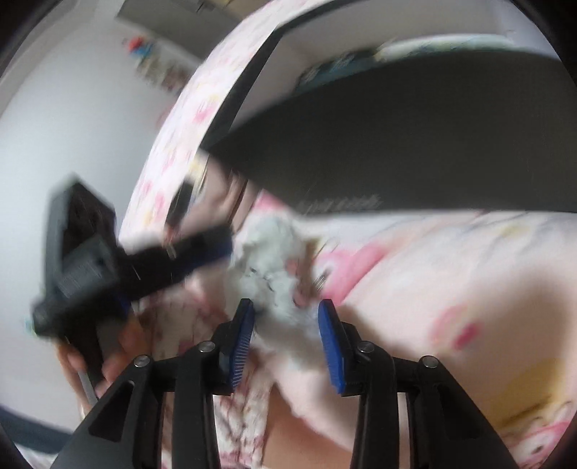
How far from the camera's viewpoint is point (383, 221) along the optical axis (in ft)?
0.45

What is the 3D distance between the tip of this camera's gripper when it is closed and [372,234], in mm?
69

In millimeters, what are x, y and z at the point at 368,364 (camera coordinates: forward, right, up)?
(65, 29, -41)

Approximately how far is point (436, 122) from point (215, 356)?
5.05 inches

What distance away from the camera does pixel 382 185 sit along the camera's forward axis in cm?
11.8

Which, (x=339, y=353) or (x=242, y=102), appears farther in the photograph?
(x=242, y=102)

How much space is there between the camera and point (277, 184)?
144 mm

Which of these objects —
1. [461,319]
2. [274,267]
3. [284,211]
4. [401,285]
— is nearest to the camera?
[461,319]

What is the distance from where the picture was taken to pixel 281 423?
0.12m

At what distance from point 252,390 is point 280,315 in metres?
0.08

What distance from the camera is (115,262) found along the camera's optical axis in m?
0.08

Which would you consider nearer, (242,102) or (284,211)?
(242,102)

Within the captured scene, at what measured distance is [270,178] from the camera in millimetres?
138

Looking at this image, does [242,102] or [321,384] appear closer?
[321,384]

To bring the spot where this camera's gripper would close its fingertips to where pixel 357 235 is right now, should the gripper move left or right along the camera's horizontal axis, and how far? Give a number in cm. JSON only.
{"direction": "right", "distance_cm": 4.6}

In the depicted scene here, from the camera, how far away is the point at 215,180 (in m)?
0.25

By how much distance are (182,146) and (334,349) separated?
0.52 meters

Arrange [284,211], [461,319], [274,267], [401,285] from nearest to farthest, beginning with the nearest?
[461,319] < [401,285] < [274,267] < [284,211]

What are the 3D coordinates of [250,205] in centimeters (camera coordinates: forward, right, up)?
(22.3, -3.5, 4.2)

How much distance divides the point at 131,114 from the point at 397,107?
2.55 m

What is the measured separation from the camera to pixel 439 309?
0.258 feet

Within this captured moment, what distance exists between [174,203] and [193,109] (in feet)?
0.98

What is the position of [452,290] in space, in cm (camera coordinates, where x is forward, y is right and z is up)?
(7.9, 7.5, -2.0)

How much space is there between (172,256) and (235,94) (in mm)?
128

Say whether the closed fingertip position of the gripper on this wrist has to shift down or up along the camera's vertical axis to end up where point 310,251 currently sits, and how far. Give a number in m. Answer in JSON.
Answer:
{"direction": "up", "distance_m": 0.033}

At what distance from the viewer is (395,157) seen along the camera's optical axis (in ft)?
0.31

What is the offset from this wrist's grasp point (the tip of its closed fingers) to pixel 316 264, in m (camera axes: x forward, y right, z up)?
(0.006, 0.018, 0.025)
